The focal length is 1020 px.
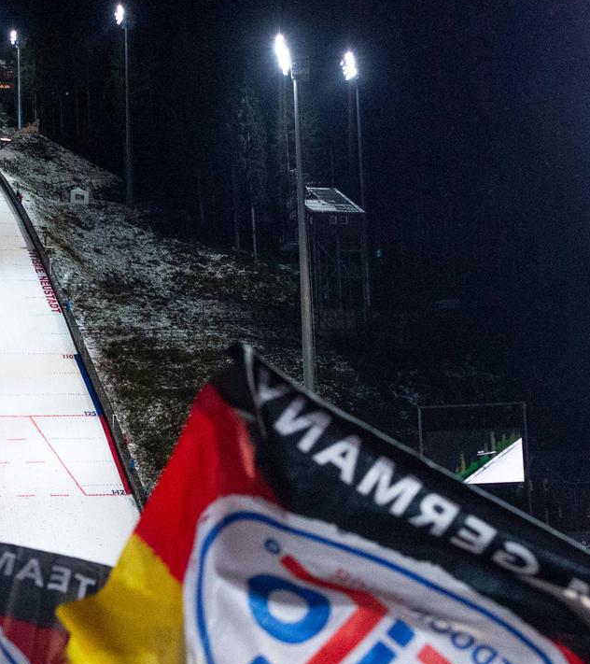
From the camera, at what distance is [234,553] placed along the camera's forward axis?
87.1 inches

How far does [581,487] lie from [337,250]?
13.2m

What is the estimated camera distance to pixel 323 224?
29.7 meters

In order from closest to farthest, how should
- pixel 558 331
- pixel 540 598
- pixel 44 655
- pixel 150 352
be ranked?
pixel 540 598
pixel 44 655
pixel 150 352
pixel 558 331

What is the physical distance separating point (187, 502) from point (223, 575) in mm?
191

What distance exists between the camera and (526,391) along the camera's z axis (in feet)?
131

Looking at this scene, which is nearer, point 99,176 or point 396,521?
point 396,521

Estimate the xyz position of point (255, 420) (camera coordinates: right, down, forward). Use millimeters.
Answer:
(-87, 195, 2241)

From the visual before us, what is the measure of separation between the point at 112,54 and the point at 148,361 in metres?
39.4

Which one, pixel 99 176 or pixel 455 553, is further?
pixel 99 176

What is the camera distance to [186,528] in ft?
7.48

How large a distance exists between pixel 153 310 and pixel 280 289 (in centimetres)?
659

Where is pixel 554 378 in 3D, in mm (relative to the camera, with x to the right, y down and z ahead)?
(11619, 2103, 45997)

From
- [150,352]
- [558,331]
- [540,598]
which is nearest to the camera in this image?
[540,598]

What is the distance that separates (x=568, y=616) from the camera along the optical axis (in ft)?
6.32

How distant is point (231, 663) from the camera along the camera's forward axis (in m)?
2.12

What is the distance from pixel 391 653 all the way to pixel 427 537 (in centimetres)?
24

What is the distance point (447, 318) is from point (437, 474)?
41.7 meters

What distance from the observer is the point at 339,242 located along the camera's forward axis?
34628 mm

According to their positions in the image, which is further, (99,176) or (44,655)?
(99,176)

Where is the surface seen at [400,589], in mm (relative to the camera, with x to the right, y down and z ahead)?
(213, 522, 2054)

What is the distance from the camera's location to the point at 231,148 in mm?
50058

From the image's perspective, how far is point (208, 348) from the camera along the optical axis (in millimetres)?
32204
